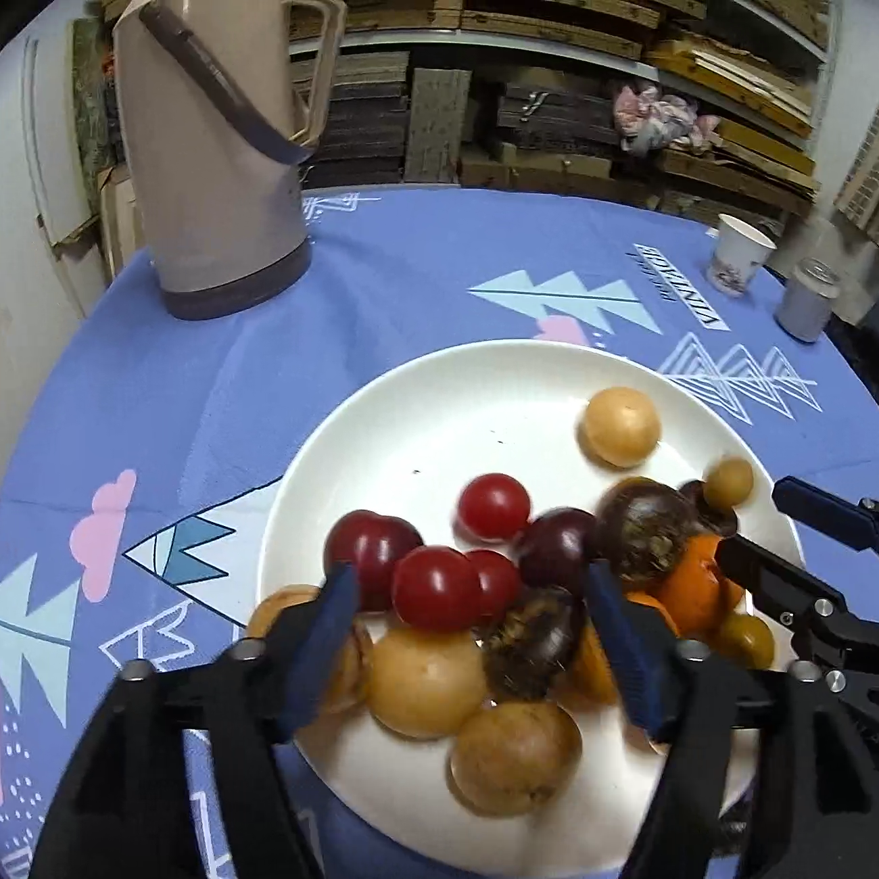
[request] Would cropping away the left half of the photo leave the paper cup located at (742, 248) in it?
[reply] Yes
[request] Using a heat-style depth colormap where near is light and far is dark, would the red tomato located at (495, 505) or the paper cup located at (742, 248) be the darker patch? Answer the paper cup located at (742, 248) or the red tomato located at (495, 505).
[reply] The paper cup
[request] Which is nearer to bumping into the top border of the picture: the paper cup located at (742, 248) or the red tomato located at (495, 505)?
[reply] The paper cup
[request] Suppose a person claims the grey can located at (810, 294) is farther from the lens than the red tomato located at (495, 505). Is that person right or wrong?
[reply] Right
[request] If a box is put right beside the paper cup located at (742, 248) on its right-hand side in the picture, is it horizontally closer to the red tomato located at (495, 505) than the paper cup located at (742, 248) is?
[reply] No
